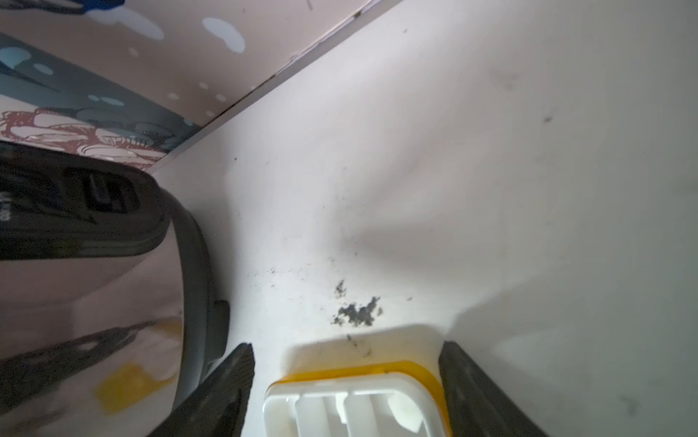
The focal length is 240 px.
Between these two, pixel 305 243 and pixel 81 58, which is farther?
pixel 81 58

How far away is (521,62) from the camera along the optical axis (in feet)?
0.30

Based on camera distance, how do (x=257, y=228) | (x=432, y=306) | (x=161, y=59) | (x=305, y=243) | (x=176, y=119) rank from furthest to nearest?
(x=176, y=119) > (x=161, y=59) > (x=257, y=228) > (x=305, y=243) > (x=432, y=306)

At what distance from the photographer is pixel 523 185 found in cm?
8.8

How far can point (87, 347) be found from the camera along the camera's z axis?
0.364 feet

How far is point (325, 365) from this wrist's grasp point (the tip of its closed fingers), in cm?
4.2

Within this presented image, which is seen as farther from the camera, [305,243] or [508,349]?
[305,243]

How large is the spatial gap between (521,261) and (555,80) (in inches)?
2.35

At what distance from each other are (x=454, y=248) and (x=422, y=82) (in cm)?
7.0

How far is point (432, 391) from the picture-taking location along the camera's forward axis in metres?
0.09

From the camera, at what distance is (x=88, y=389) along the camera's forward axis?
11.1 cm

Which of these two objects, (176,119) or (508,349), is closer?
(508,349)

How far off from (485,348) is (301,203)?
11.0 cm

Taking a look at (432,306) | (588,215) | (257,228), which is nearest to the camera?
(588,215)

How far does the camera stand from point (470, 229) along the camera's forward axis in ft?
0.32

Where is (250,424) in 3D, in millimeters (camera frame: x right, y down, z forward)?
(-62, 124, 157)

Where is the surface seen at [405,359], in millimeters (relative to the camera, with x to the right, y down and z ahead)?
(25, 58, 106)

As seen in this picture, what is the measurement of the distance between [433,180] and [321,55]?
0.10 m

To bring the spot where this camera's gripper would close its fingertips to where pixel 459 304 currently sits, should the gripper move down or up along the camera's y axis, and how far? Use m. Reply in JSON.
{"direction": "up", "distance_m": 0.018}

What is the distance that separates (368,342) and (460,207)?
71 mm

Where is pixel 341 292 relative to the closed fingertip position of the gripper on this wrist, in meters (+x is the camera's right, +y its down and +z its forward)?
(-0.004, -0.014, 0.031)

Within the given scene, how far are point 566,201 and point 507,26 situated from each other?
66 mm

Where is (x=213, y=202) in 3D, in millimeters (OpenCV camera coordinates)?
(-110, -10, 202)

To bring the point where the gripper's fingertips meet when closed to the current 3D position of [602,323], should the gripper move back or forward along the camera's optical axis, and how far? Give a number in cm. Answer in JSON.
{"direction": "back", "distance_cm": 2.1}

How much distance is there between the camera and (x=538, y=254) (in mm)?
84

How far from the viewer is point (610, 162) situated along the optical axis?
0.08m

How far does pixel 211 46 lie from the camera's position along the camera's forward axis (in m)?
0.18
